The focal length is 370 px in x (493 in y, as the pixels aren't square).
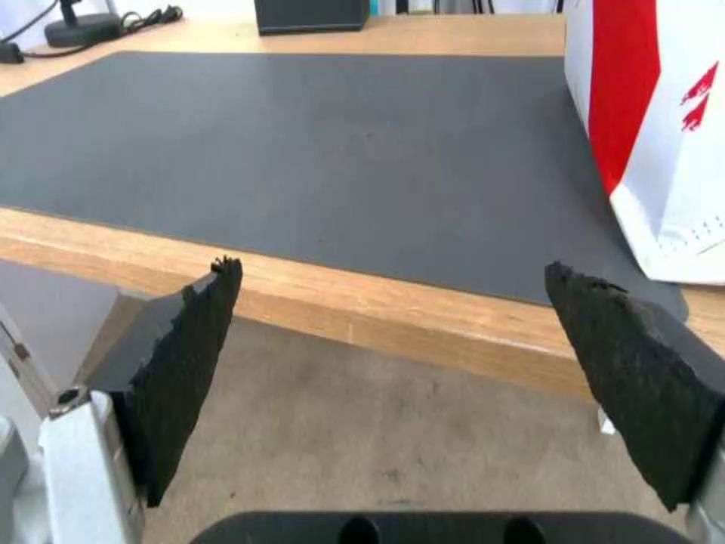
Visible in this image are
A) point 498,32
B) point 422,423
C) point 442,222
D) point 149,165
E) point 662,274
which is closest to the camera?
point 662,274

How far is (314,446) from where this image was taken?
104.3 centimetres

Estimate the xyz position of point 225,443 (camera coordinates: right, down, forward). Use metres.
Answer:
(-0.411, 0.360, 1.056)

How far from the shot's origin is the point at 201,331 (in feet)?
0.326

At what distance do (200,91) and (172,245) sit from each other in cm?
27.6

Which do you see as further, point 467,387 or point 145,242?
point 467,387

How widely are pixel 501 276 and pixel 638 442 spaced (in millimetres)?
115

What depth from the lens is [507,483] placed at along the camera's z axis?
3.142ft

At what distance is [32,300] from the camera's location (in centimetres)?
102.6

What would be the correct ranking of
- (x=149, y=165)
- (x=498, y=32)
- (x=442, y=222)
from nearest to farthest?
(x=442, y=222) < (x=149, y=165) < (x=498, y=32)

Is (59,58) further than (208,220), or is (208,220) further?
(59,58)

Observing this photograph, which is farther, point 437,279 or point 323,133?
point 323,133

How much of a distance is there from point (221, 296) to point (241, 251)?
4.84 inches

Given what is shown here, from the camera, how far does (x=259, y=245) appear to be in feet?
0.761

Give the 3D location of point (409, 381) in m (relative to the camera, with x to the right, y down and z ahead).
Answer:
(0.133, 0.247, 1.168)

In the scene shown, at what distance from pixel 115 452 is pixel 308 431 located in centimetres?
106.2

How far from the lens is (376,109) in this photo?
0.367 metres

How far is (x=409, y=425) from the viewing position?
1073 mm

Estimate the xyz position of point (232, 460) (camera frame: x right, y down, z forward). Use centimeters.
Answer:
(-37.7, 38.4, 102.2)

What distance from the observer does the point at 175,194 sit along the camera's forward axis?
289mm

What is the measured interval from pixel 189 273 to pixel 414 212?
0.144 metres

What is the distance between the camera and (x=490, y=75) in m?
0.409

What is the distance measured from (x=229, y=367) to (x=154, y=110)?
915mm
